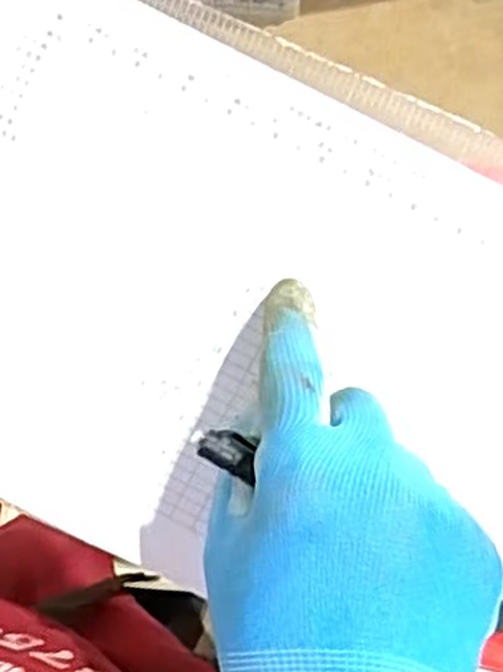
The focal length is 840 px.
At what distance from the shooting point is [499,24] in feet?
5.382

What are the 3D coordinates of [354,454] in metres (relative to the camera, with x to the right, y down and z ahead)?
(0.033, 0.038, 0.277)

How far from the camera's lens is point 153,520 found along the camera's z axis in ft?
1.190

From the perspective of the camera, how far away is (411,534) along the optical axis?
265mm

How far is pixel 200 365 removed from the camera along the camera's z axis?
0.350 m

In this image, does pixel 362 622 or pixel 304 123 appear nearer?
pixel 362 622

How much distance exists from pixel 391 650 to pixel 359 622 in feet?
0.041

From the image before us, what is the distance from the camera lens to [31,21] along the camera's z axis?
32.5cm

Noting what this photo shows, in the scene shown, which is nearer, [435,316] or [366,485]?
[366,485]

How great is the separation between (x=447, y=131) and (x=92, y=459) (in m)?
0.200

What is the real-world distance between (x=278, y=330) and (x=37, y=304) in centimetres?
10.8

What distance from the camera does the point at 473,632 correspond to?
27.4 centimetres

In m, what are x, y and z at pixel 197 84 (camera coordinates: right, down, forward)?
(-0.022, -0.100, 0.330)

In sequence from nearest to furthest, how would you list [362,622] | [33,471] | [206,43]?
[362,622] → [206,43] → [33,471]

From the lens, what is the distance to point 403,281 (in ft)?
1.119

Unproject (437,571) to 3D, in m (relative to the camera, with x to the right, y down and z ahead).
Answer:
(0.057, 0.072, 0.266)

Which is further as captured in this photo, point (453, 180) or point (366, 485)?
point (453, 180)

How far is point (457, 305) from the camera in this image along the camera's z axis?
341 mm

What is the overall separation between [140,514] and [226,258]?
11.6 cm

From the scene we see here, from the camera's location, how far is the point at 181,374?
350 millimetres

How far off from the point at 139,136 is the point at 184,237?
45mm

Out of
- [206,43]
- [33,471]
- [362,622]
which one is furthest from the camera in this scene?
[33,471]

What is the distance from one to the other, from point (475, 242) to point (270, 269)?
3.26 inches
